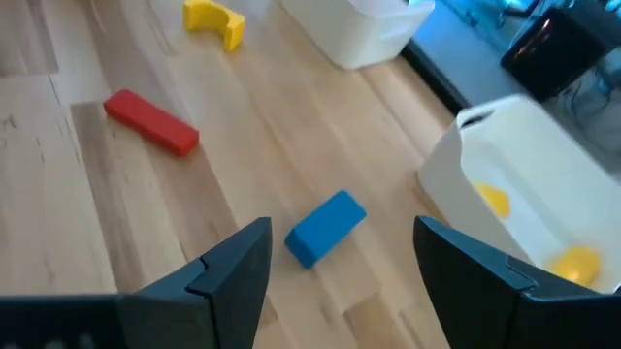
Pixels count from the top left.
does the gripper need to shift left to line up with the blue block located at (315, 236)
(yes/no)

Yes

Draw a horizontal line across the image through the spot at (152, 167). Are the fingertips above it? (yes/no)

No

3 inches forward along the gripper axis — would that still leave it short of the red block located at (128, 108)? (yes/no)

Yes

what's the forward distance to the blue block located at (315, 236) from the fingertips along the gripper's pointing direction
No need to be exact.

~11 centimetres

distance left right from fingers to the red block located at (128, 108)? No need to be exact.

Left by 17 centimetres

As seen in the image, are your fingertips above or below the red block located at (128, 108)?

Below

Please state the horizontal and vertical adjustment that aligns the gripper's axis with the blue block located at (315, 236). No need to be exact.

Left by 1 centimetre, then down by 7 centimetres

